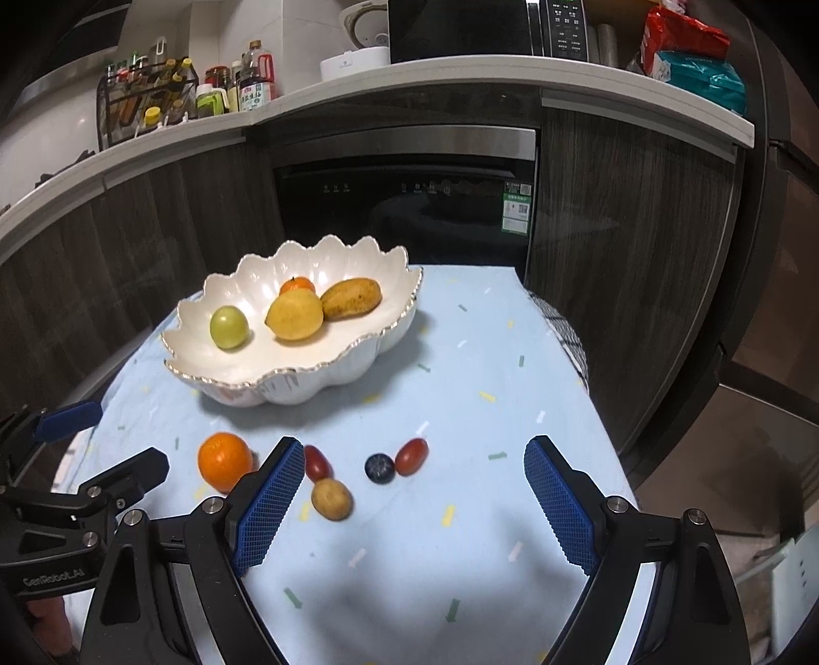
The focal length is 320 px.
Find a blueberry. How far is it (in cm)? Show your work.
Position in the image: (380, 467)
Edges: (374, 453), (384, 484)
Size in pixels = sqrt((384 - 374)^2 + (484 - 453)^2) = 33 px
Physical size: about 2.2 cm
Depth = focal length * physical size / size in pixels = 320 * 2.2 / 33 = 21.3 cm
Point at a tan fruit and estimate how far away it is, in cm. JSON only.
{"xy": [332, 499], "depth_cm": 17.7}
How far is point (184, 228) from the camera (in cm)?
50.3
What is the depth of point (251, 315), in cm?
36.9
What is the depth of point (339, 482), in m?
0.191
